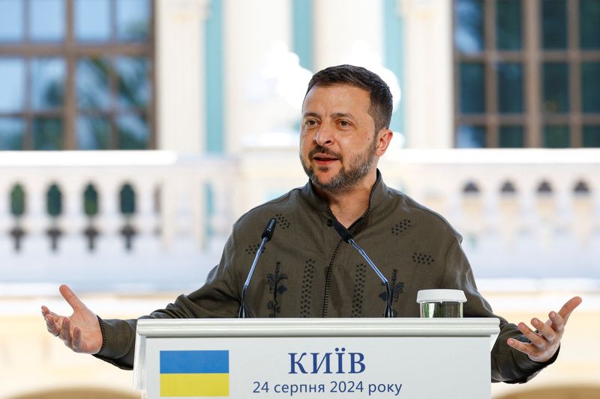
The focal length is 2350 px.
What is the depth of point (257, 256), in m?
5.764
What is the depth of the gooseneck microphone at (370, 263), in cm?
563.7
